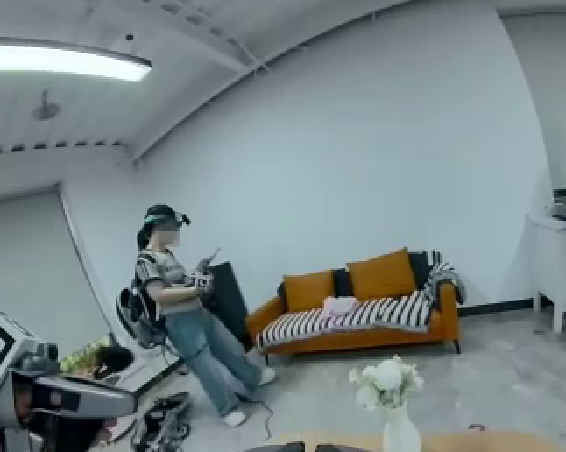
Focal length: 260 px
Q1. Depth to pixel (416, 277), please. Measure in cm. Round it. Write numbers in words.
A1. one hundred ninety-four centimetres

Q2. Is distance camera to pixel (226, 123) smaller than 100 centimetres?
A2. no

Q3. Camera distance of pixel (118, 223) (cm)? Round it. Write numbers in words.
A3. two hundred eighty-four centimetres

Q4. How far is pixel (381, 165) from where the picture was taken (cm)? Round it. Write numbers in words.
A4. two hundred fourteen centimetres

Q5. I'm trying to figure out if pixel (279, 242) or pixel (367, 256) is closer to the camera. Which?
A5. pixel (367, 256)

Q6. is pixel (489, 317) closer than 100 centimetres to the camera
A6. no

Q7. Q: distance between pixel (279, 242) and pixel (489, 317) (cm)? Round it. Write numbers in words.
A7. two hundred two centimetres

Q8. Estimate the real-world distance between pixel (416, 277) and pixel (226, 123). Measure in cm. Round it. Write numbers in words.
A8. two hundred twenty-eight centimetres

